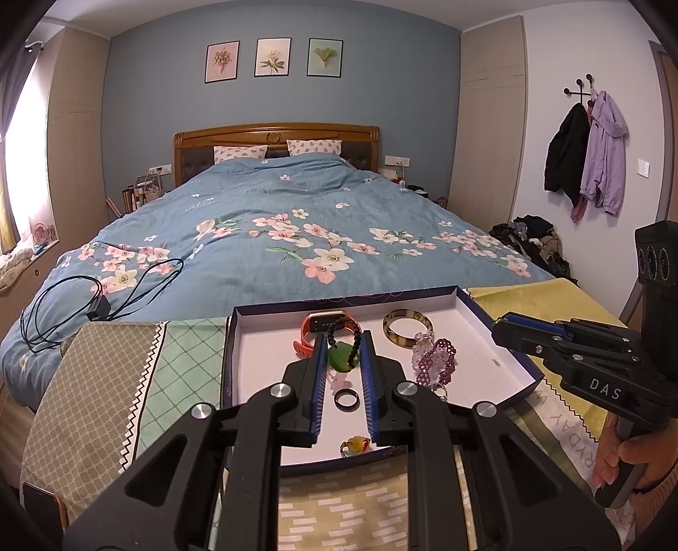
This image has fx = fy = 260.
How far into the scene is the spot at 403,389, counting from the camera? 78 millimeters.
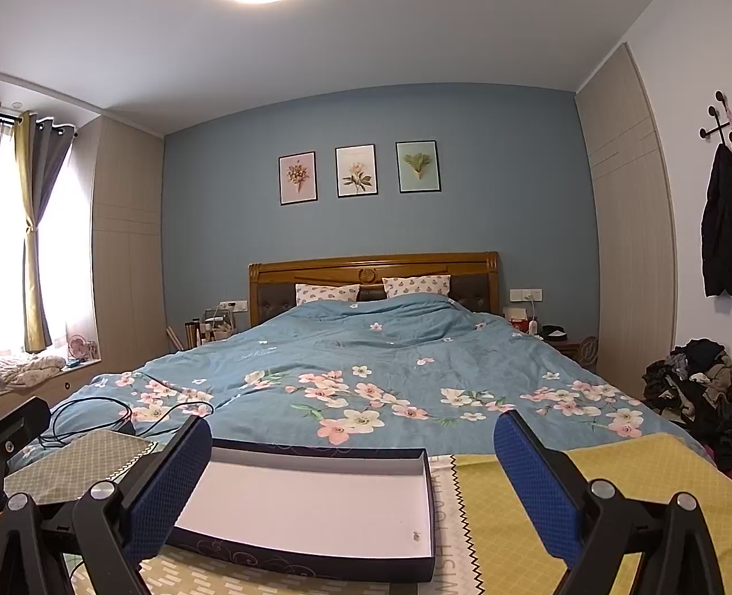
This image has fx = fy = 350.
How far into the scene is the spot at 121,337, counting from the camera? 2180 millimeters.
